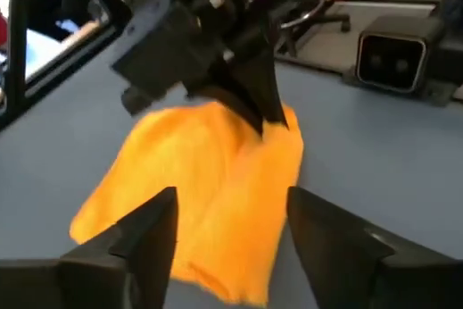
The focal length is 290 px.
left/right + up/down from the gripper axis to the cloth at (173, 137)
0.038 m to the left and 0.020 m down

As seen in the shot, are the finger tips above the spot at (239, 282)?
yes

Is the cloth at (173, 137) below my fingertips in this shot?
no

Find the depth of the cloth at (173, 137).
0.253 m

